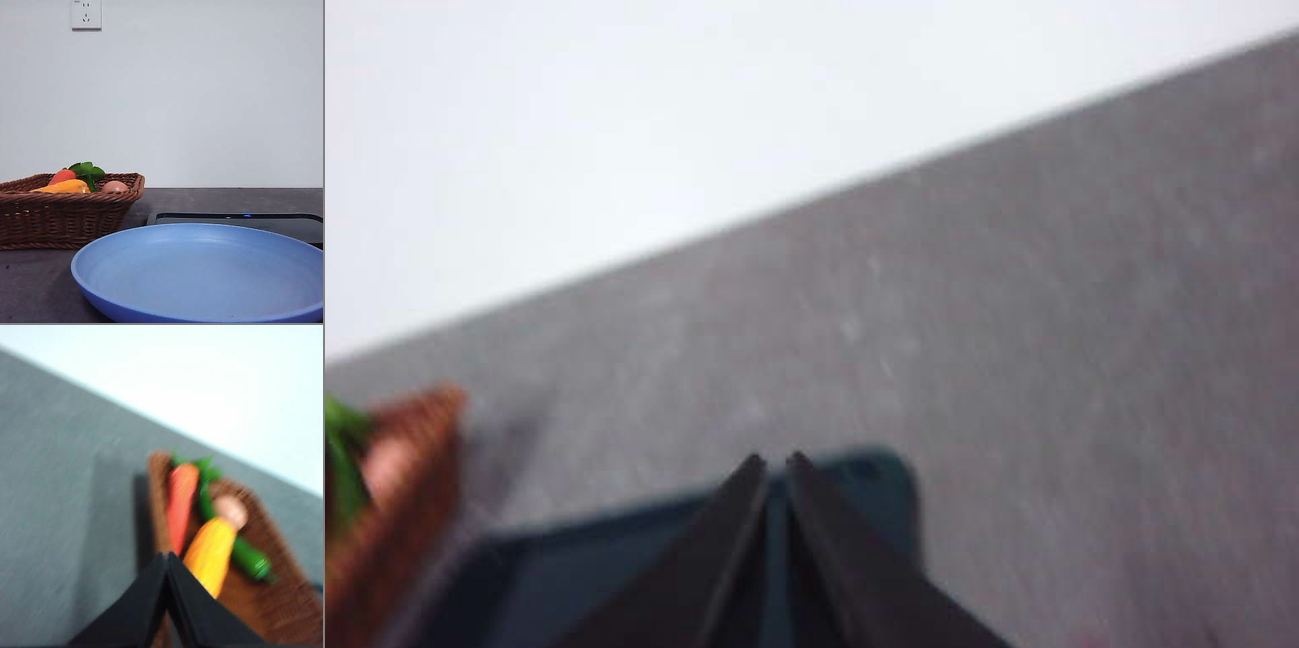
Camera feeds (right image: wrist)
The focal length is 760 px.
Point the gripper at the black tray located at (557, 601): going by the camera picture, up or down?

It's down.

What's the camera depth reading for the black tray located at (557, 601) in cm?

Roughly 38 cm.

So is the black tray located at (557, 601) left of the fingers, or right of them?

Left, as far as I can tell.

